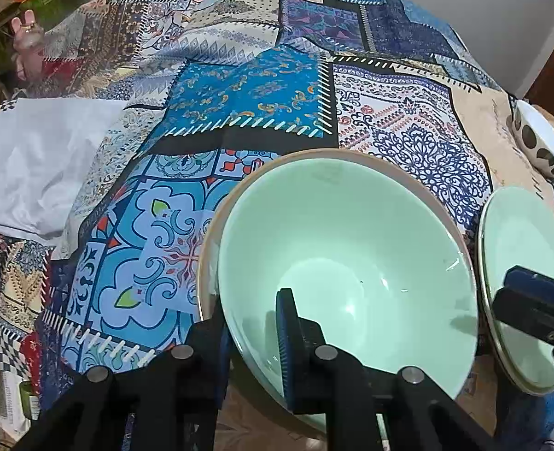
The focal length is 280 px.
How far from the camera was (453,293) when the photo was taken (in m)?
0.141

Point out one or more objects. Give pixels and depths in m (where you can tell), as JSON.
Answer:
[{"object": "patchwork cloth", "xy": [248, 91], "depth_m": 0.264}, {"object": "folded white cloth", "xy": [23, 168], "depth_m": 0.343}, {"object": "spotted bowl", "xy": [544, 142]}, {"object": "mint-green bowl", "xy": [350, 261], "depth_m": 0.161}]

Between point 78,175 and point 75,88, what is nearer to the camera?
point 78,175

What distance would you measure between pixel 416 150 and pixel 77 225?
13.73 inches

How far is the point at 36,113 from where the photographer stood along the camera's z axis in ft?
1.183

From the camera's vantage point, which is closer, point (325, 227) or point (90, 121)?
point (325, 227)

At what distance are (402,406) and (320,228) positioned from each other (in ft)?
0.352

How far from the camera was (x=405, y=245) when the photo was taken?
0.521 ft

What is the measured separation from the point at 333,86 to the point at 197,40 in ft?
0.901

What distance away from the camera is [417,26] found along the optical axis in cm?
49.7

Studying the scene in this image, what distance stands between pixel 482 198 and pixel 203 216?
25.2 cm

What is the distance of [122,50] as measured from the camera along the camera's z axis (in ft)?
1.849

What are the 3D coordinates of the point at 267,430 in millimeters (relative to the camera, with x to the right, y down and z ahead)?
(-3, 116, 130)

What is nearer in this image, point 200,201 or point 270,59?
point 200,201

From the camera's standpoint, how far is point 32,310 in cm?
25.9

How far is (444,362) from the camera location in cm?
11.8

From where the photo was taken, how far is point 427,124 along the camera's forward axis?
10.41 inches

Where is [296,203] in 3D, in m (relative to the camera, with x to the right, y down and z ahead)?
(0.010, -0.011, 0.143)
